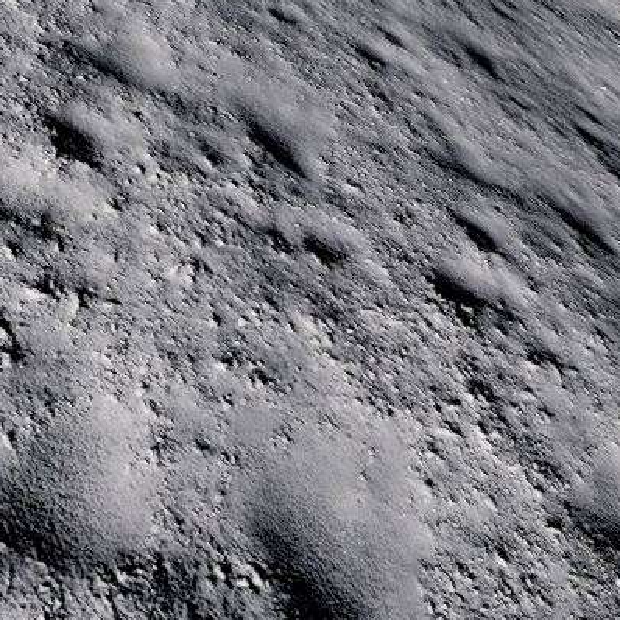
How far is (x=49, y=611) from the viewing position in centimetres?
228

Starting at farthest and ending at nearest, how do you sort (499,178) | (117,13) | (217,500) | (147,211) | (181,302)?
(499,178)
(117,13)
(147,211)
(181,302)
(217,500)

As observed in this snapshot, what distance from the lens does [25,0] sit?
465cm

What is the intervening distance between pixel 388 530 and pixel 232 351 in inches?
60.7

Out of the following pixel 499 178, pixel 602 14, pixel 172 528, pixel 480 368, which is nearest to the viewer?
pixel 172 528

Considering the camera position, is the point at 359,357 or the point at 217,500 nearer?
the point at 217,500

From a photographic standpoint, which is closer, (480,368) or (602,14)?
(480,368)

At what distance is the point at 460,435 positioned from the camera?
398cm

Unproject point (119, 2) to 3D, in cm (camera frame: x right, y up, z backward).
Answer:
(-214, 343, -530)

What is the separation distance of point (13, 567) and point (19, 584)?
0.09 meters

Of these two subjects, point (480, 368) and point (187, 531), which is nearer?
point (187, 531)

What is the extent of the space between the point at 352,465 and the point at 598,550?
1.96 meters

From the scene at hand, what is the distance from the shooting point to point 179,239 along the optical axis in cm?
385

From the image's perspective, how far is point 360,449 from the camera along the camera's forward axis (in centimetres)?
353

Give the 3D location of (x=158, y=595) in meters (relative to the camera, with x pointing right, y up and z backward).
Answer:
(-0.80, -1.49, -2.52)

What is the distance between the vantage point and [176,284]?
360 centimetres

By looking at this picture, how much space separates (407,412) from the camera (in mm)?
3892

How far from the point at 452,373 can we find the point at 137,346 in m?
2.56

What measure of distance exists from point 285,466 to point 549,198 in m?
5.44

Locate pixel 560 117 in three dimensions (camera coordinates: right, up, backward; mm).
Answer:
(4066, 3200, -8933)

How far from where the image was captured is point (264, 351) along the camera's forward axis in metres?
3.62

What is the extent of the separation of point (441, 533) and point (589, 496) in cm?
145

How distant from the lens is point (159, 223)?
3843mm
